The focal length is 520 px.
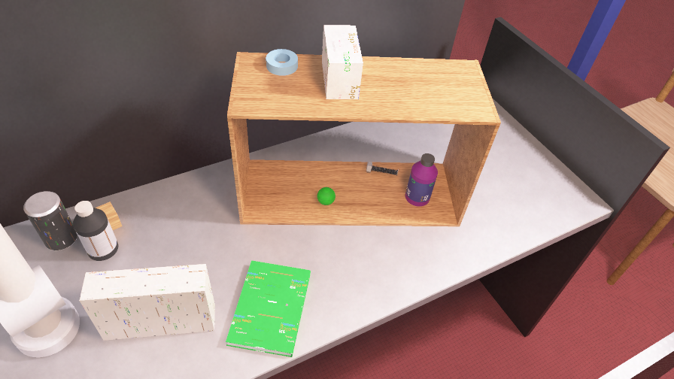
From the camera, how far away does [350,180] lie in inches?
50.17

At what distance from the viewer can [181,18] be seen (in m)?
1.162

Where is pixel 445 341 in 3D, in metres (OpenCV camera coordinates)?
(0.365, 0.510, 1.747)

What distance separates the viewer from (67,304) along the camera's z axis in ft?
3.209

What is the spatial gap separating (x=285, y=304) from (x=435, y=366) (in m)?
0.854

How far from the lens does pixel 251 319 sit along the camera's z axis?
3.291ft

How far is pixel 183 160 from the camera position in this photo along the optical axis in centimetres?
145.9

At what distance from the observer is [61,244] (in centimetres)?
108.2

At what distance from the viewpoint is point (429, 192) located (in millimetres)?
1202

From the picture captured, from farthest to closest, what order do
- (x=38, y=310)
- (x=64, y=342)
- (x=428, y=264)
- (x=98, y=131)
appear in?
(x=98, y=131) → (x=428, y=264) → (x=64, y=342) → (x=38, y=310)

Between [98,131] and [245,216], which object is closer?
[245,216]

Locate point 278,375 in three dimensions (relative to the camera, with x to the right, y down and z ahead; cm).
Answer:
(-18.3, 58.5, 163.3)

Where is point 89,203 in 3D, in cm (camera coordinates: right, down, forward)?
(-48.1, 2.7, 100.8)

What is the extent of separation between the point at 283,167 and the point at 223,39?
1.112 feet

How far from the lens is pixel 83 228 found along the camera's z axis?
3.317 feet

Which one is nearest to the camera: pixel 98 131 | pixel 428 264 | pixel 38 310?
pixel 38 310

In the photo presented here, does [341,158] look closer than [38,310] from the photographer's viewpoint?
No

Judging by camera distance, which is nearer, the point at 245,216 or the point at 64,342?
the point at 64,342

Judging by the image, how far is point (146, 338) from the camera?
3.221 ft

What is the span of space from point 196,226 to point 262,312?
10.75 inches

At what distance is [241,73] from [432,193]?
54.0cm

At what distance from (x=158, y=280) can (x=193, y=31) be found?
60.4cm

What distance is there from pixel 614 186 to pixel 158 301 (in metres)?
1.059
